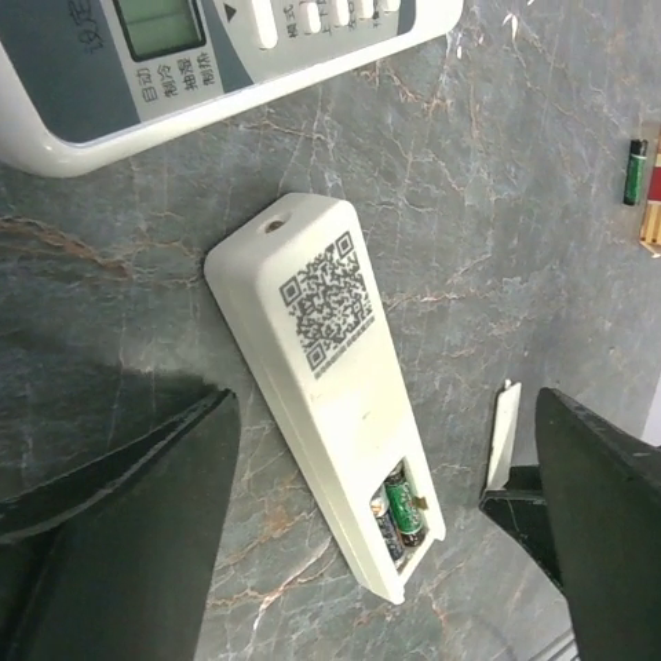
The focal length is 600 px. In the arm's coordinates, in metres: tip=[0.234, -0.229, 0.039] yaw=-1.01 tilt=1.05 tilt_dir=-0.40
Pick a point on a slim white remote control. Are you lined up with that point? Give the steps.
Slim white remote control: at (329, 364)
Spot straight below the gripper: (343, 393)
Offset right in the picture ≈ -0.005 m
Offset up in the picture ≈ 0.010 m
Picture right, in the arm's axes = (cos(yaw), sin(yaw)) = (cos(-1.01), sin(-1.01)) = (0.532, -0.847)
Picture up, in the arm's axes = (-sin(yaw), cos(yaw)) = (0.847, 0.532)
Move = offset right × picture right + offset up × picture up = -0.005 × (0.532, -0.847) + 0.010 × (0.847, 0.532) = (0.006, 0.010) m
New position = tip + move = (0.234, -0.229) + (0.006, 0.010) = (0.240, -0.219) m
Distance to move = √(0.006² + 0.010²) = 0.012 m
Lined up (within 0.02 m)? 0.012 < 0.02, so yes
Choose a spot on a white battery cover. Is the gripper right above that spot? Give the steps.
White battery cover: at (501, 431)
Spot straight below the gripper: (343, 393)
Offset right in the picture ≈ 0.149 m
Offset up in the picture ≈ -0.090 m
Picture right, in the arm's axes = (cos(yaw), sin(yaw)) = (cos(-1.01), sin(-1.01)) = (0.532, -0.847)
Picture up, in the arm's axes = (-sin(yaw), cos(yaw)) = (0.847, 0.532)
Move = offset right × picture right + offset up × picture up = 0.149 × (0.532, -0.847) + (-0.090) × (0.847, 0.532) = (0.003, -0.174) m
New position = tip + move = (0.234, -0.229) + (0.003, -0.174) = (0.237, -0.403) m
Distance to move = √(0.003² + (-0.174)²) = 0.174 m
Lined up (within 0.02 m)? 0.174 ≥ 0.02, so no
